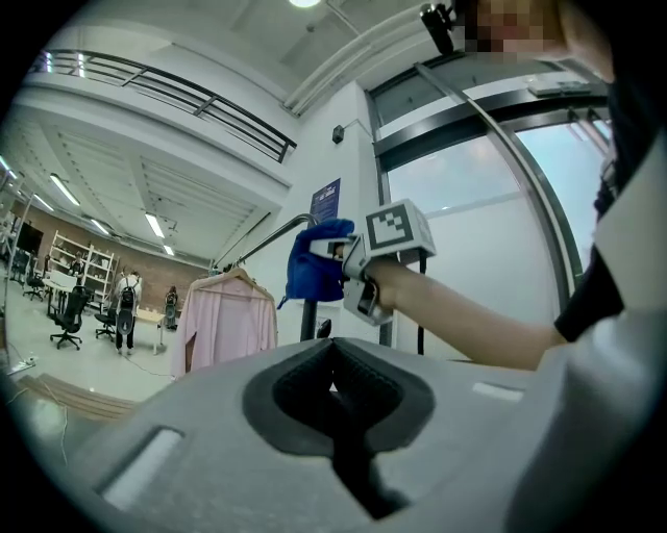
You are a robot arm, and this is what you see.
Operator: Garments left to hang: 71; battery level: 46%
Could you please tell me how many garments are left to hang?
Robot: 71 garments
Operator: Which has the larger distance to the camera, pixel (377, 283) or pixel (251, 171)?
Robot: pixel (251, 171)
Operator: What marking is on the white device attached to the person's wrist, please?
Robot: A black-and-white square marker pattern.
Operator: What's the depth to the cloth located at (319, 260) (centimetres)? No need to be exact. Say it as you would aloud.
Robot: twenty-seven centimetres
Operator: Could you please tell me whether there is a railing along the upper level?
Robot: Yes, there is.
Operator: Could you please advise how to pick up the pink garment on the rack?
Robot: Lift it gently by its hanger so the fabric doesn't get creased or snagged.
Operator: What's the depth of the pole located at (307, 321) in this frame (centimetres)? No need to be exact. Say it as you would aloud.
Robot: twenty-six centimetres
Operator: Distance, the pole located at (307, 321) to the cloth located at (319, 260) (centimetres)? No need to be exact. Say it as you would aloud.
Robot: eleven centimetres
